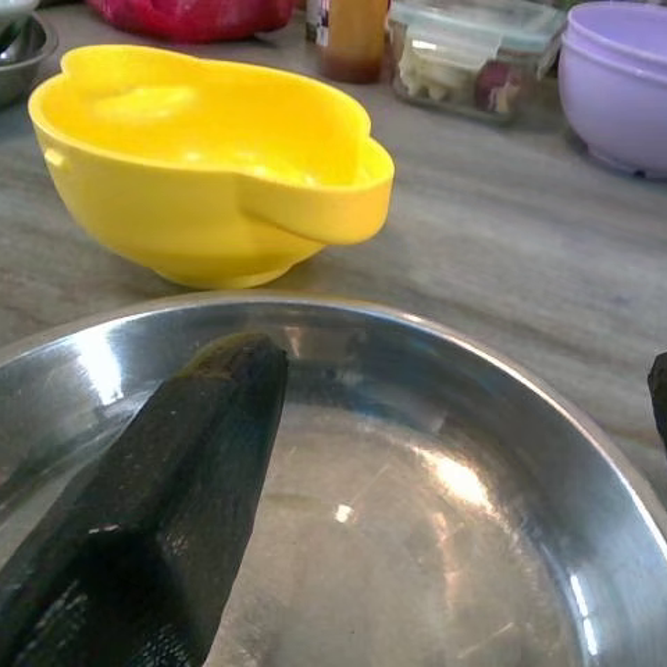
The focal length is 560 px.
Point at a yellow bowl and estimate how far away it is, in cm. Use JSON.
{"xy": [281, 153], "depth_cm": 23.4}
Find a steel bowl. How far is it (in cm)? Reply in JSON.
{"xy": [452, 520], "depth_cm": 13.9}
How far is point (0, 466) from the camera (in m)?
0.118
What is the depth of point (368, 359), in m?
0.160
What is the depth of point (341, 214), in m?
0.155
